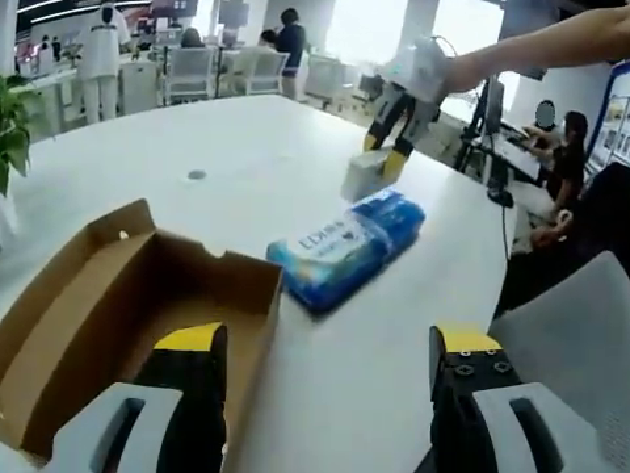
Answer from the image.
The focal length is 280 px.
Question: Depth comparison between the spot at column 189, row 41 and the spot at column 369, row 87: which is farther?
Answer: the spot at column 369, row 87

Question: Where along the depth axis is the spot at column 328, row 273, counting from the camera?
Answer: 0.316 m

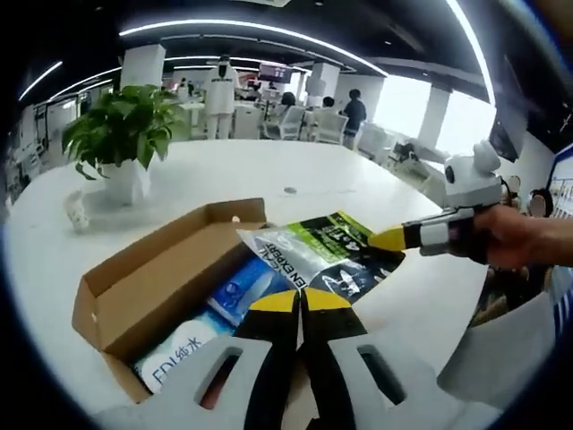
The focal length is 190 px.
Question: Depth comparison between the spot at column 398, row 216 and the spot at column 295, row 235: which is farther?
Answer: the spot at column 398, row 216

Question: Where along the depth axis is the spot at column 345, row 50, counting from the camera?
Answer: 3.710 m

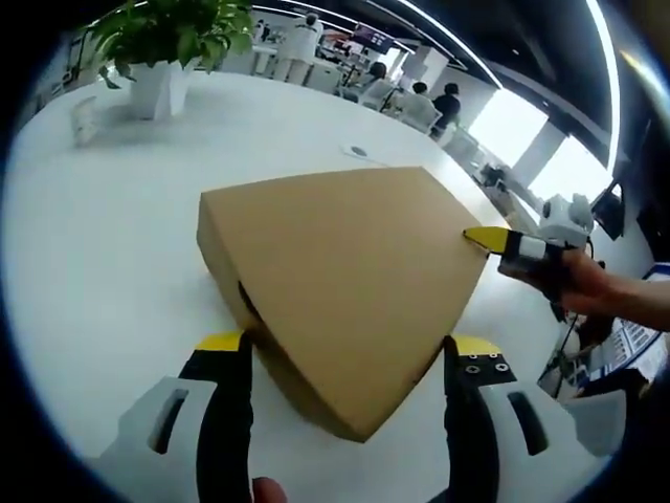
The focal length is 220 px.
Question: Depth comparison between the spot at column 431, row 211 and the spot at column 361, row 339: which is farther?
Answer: the spot at column 431, row 211

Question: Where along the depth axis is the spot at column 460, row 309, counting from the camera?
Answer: 0.135 m

